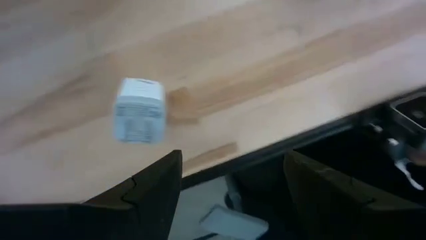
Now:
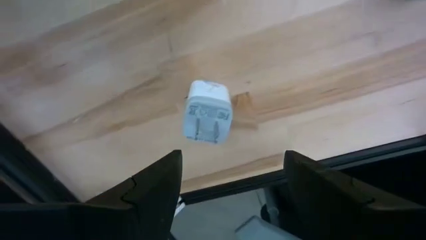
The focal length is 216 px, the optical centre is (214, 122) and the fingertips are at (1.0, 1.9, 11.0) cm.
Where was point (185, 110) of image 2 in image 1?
[113, 111]
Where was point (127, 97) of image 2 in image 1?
[50, 100]
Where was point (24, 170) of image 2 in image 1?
out of view
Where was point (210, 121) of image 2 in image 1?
[140, 121]
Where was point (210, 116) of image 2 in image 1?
[141, 116]
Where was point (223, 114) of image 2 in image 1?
[155, 112]
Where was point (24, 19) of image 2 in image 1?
out of view
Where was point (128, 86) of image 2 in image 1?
[48, 89]
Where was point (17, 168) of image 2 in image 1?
out of view
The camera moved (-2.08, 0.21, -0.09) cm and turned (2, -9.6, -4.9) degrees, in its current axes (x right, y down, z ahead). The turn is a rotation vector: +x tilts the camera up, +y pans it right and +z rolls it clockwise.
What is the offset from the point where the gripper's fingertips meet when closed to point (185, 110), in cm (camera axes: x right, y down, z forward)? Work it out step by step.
In image 1: (113, 111)
Lens distortion: small
Corrected for the turn = (113, 111) rotated by (-2, 9.6, 4.9) degrees = (155, 112)
Shift in x = 155 - 185 = -30 px
Pixels from centre = 155 - 214 = -59 px
Depth = (focal length * move right - pixels from centre * move ahead) / shift = (216 * (-2.08) - (-59) * (-0.09)) / (-30) = (-449.28 - 5.31) / (-30) = -454.59 / (-30) = 15.2 cm
Right of the camera = (x - centre x) * depth / focal length = (185 - 214) * 15.2 / 216 = -2.0 cm
Down from the camera = (y - centre y) * depth / focal length = (110 - 122) * 15.2 / 216 = -0.8 cm
From the fingertips = (right, down, depth) - fingertips = (-2.0, -0.8, 15.2) - (1.0, 1.9, 11.0) = (-3.0, -2.7, 4.2) cm
Between the fingers? no
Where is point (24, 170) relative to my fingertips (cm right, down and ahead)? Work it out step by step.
In image 1: out of view, so can't triangulate
Depth by eye ≈ 20.1 cm
Right of the camera ≈ -17.9 cm
Down from the camera ≈ 4.5 cm
From the fingertips = (right, down, depth) - fingertips = (-17.9, 4.5, 20.1) - (1.0, 1.9, 11.0) = (-18.9, 2.6, 9.1) cm
Between the fingers? no
